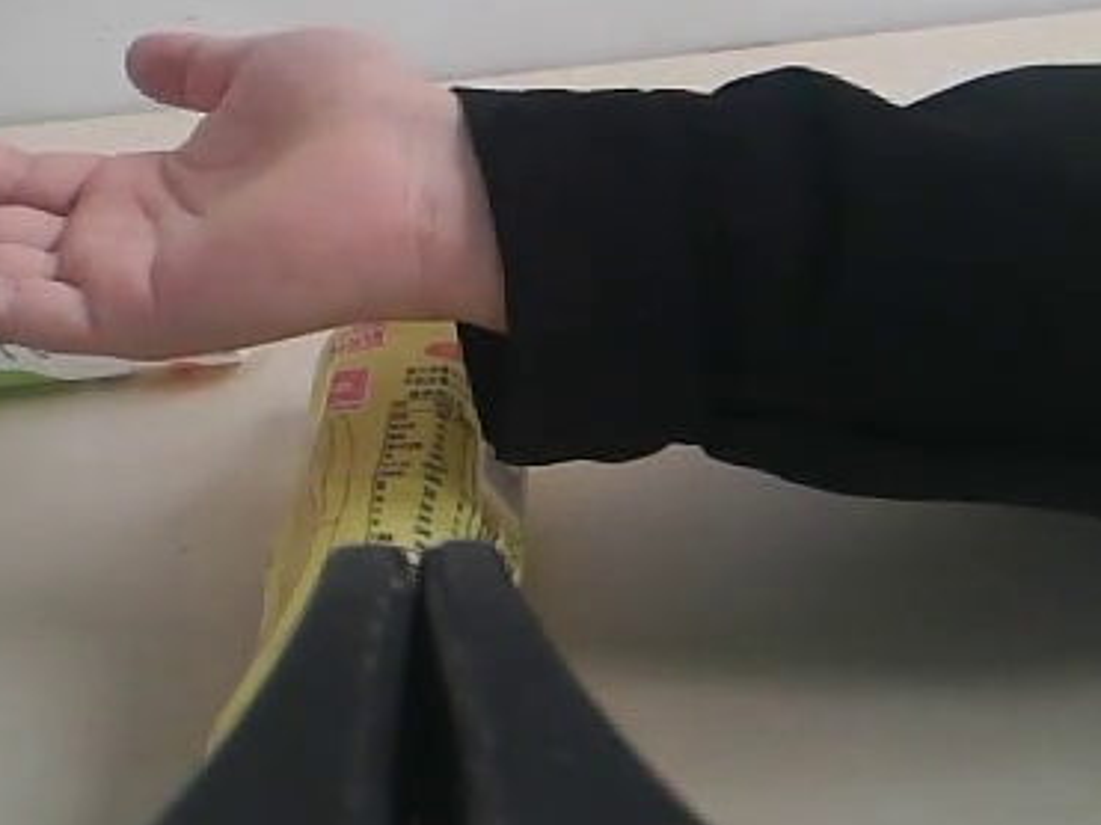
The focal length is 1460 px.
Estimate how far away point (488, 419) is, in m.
0.315
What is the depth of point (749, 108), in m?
0.296
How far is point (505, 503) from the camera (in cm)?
35.7
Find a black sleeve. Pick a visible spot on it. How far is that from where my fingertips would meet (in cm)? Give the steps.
Where the fingertips would meet: at (415, 658), depth ≈ 12.0 cm
Black sleeve: at (1043, 286), depth ≈ 27.7 cm
Ahead = object depth - fingertip depth = 27.7 - 12.0 = 15.7 cm
Right of the fingertips ≈ 12.0 cm
Down from the fingertips ≈ -2.6 cm
Total distance = √(ahead² + right² + down²) = √(15.7² + 12.0² + (-2.6)²) = 19.9 cm
